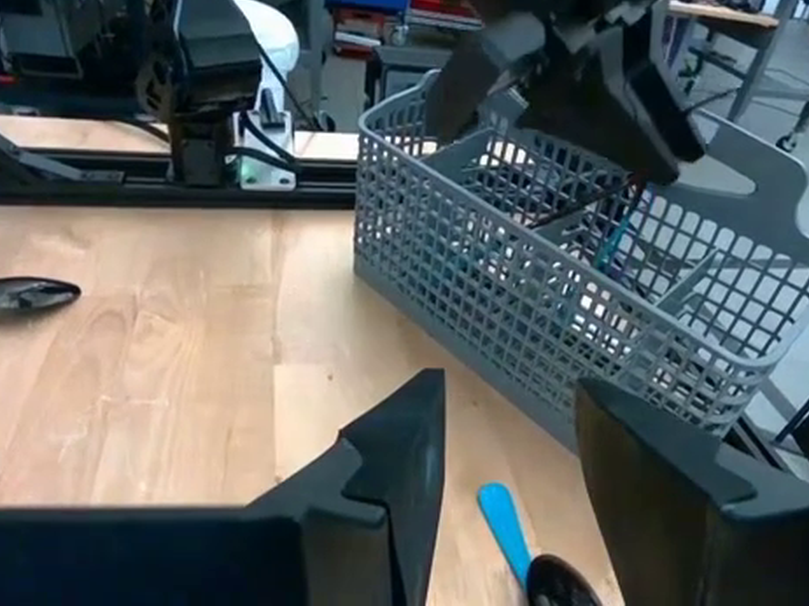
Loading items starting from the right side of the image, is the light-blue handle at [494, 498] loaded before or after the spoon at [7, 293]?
before
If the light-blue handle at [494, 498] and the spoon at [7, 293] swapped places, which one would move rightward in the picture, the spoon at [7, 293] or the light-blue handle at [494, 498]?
the spoon
